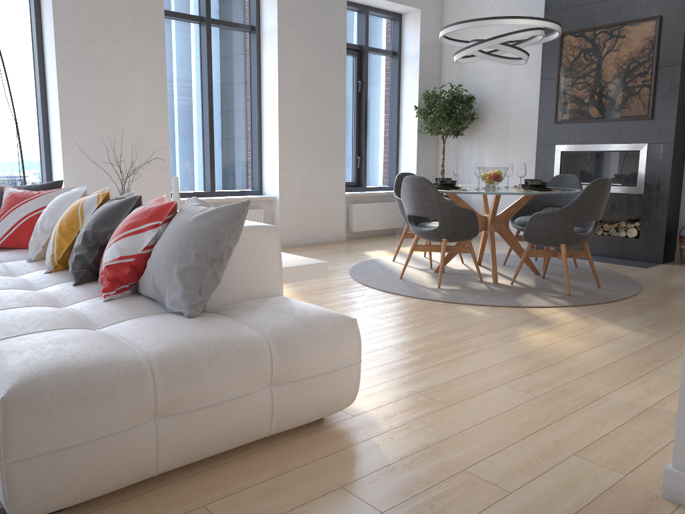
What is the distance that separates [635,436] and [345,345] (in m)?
1.13

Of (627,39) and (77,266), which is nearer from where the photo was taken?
(77,266)

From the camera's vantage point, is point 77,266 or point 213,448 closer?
point 213,448

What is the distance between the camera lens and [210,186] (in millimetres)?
6560

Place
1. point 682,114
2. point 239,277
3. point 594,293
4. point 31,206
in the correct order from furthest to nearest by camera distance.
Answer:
1. point 682,114
2. point 594,293
3. point 31,206
4. point 239,277

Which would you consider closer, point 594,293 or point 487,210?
point 594,293

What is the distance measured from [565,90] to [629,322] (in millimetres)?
3652

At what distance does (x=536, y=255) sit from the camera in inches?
188

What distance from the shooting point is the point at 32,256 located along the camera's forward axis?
10.7 feet

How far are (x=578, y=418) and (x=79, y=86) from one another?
485 cm

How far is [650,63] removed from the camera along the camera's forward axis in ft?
19.3

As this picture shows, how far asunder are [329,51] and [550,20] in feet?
9.78

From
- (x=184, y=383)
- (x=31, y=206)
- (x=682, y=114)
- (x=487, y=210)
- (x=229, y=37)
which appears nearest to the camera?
(x=184, y=383)

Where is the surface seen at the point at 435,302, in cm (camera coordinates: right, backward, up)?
(67, -426, -33)

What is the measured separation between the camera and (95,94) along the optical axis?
17.5 feet

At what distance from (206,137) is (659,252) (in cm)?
490

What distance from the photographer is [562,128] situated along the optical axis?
6.67 meters

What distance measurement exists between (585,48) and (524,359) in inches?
182

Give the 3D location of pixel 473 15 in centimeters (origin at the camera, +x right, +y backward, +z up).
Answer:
(172, -779, 317)

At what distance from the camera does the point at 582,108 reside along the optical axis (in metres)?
6.45

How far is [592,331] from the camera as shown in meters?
3.56

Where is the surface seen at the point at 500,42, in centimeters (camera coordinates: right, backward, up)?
(125, -470, 170)

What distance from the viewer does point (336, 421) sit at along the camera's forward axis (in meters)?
2.30
